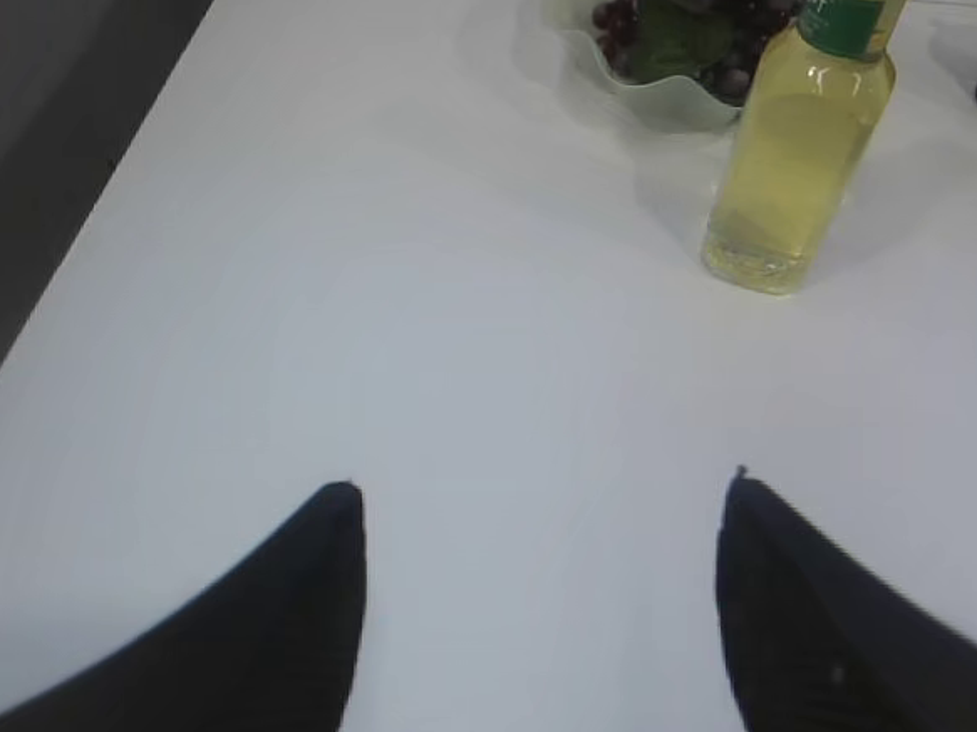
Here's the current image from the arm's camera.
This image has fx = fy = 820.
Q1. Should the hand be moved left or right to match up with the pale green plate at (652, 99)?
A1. right

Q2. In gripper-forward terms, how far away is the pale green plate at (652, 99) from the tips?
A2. 17.4 in

